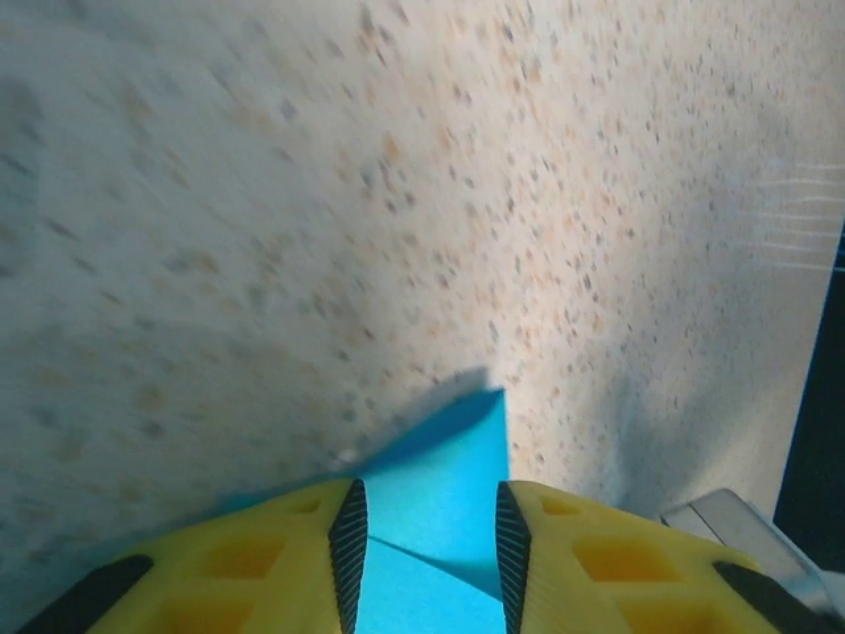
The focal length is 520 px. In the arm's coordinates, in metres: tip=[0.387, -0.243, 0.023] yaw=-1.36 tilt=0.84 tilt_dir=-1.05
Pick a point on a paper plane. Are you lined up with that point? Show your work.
Paper plane: at (436, 542)
Where the gripper would land if lowered straight down: (383, 479)
Error right in the image ≈ 0.014 m
Error up in the image ≈ -0.024 m
Image right, in the arm's axes = (cos(yaw), sin(yaw)) = (cos(-1.36), sin(-1.36)) = (0.209, -0.978)
Image up, in the arm's axes = (-sin(yaw), cos(yaw)) = (0.978, 0.209)
Move = error right × image right + error up × image up = 0.014 × (0.209, -0.978) + (-0.024) × (0.978, 0.209) = (-0.021, -0.019) m
Target = tip + move = (0.387, -0.243) + (-0.021, -0.019) = (0.366, -0.262) m
Length of the move = √((-0.021)² + (-0.019)²) = 0.028 m
Lined up (within 0.02 m)? 0.028 ≥ 0.02, so no
